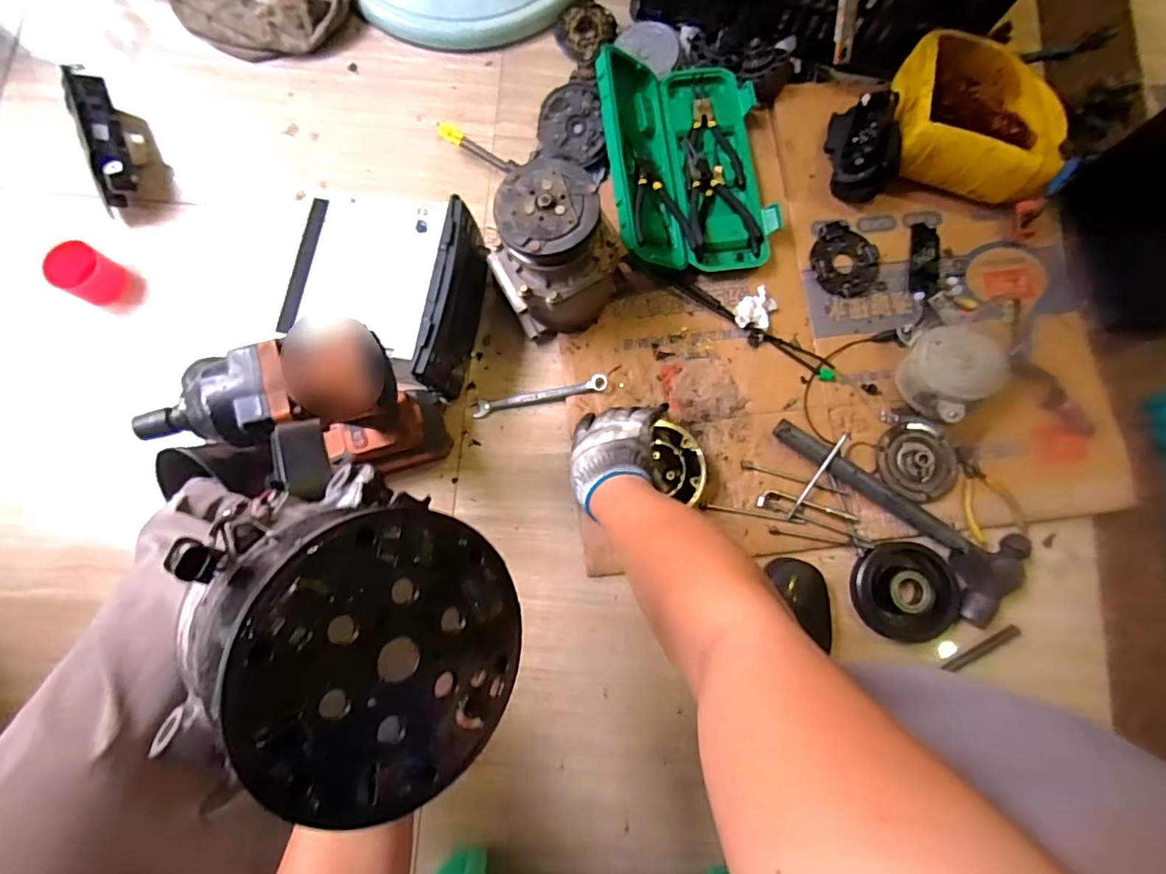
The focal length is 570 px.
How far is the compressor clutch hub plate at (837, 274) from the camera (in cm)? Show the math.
Edge pixels: (844, 221), (844, 298)
Real span: about 10.1 cm
Span in pixels = 298 - 221 = 77 px
Depth = focal length * real span / span in pixels = 570 * 10.1 / 77 = 74.8 cm
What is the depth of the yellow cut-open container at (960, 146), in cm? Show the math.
Edge pixels: (896, 117), (1067, 117)
Real span: about 22.6 cm
Span in pixels = 1067 - 896 = 171 px
Depth = focal length * real span / span in pixels = 570 * 22.6 / 171 = 75.3 cm
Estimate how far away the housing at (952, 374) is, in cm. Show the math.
Edge pixels: (894, 373), (1011, 373)
Real span: about 14.2 cm
Span in pixels = 1011 - 894 = 117 px
Depth = focal length * real span / span in pixels = 570 * 14.2 / 117 = 69.2 cm
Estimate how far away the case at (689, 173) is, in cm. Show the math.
Edge pixels: (702, 67), (703, 272)
Real span: about 26.2 cm
Span in pixels = sqrt((703 - 702)^2 + (272 - 67)^2) = 205 px
Depth = focal length * real span / span in pixels = 570 * 26.2 / 205 = 72.8 cm
